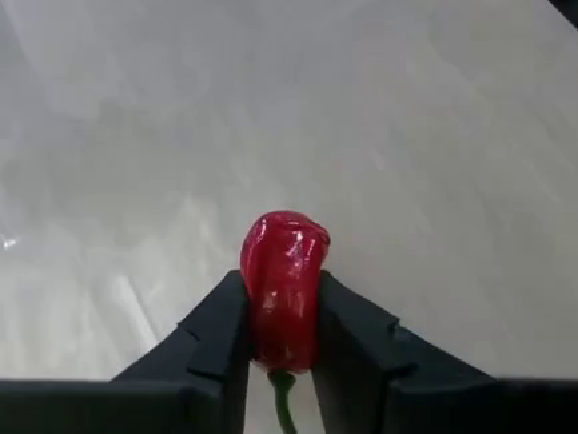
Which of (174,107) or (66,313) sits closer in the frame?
(66,313)

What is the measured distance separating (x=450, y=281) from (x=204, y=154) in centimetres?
10.6

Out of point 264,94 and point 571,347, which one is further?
point 264,94

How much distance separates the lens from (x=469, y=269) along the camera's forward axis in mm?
164

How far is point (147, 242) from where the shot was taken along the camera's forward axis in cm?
16.6

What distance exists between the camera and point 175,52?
190 millimetres

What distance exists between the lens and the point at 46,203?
6.71 inches

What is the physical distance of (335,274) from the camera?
163 millimetres

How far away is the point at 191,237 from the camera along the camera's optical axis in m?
0.167

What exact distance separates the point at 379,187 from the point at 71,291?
127mm

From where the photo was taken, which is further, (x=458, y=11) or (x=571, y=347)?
(x=458, y=11)

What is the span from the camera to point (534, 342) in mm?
157

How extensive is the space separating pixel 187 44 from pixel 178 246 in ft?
0.304

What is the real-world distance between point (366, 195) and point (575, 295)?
0.079 meters

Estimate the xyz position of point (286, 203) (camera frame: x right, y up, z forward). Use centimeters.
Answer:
(-0.2, 0.5, 17.1)

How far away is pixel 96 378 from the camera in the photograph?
152 mm

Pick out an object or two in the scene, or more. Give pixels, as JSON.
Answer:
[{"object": "green stem", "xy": [282, 407]}]

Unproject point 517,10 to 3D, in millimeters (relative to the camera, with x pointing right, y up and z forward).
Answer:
(95, 87, 195)
